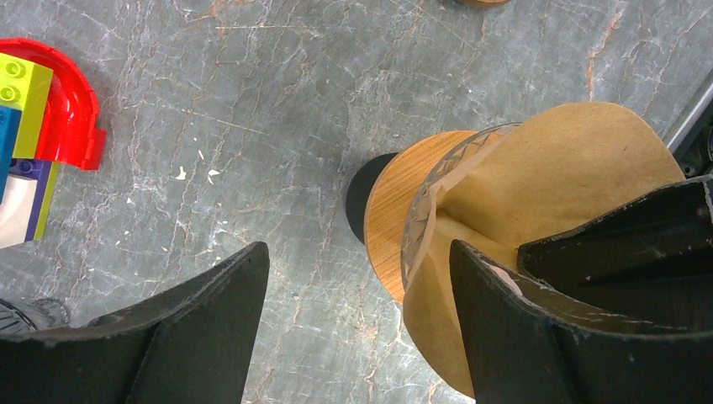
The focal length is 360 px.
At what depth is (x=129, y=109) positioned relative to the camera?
28.7cm

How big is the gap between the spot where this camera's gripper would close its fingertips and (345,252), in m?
0.179

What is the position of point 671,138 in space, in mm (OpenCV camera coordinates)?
(317, -66, 369)

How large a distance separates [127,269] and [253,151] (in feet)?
0.466

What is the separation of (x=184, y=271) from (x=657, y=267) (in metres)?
0.312

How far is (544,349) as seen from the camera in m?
0.071

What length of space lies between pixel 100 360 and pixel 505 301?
3.26 inches

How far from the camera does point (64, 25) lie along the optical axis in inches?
10.80

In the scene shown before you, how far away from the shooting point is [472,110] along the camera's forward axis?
332mm

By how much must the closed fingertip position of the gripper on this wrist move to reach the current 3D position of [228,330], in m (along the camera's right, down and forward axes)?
(-0.036, 0.017, -0.047)

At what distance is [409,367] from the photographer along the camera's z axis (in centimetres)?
34.7

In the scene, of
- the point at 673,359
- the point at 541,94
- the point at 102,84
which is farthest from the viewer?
the point at 541,94

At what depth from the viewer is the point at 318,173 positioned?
1.035 feet

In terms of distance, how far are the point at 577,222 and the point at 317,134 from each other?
8.51 inches

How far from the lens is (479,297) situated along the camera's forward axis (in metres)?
0.109

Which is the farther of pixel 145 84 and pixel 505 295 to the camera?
pixel 145 84

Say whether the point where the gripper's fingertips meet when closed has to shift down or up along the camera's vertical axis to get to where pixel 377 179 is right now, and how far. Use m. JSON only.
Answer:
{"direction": "up", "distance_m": 0.030}

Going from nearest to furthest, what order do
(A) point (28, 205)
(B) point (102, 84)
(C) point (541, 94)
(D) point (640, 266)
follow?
(D) point (640, 266), (A) point (28, 205), (B) point (102, 84), (C) point (541, 94)

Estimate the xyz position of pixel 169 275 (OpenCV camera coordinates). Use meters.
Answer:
(-0.162, 0.061, 0.304)

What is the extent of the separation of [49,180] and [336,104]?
0.757 feet

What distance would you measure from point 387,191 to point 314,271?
0.167 metres

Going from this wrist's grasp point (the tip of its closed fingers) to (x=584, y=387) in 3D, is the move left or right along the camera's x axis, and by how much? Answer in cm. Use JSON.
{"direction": "right", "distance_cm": 3.9}

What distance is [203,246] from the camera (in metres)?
0.306

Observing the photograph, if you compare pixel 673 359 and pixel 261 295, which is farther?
pixel 261 295

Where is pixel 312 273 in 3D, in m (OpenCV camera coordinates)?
(-0.044, 0.063, 0.323)

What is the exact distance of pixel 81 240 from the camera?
290 millimetres
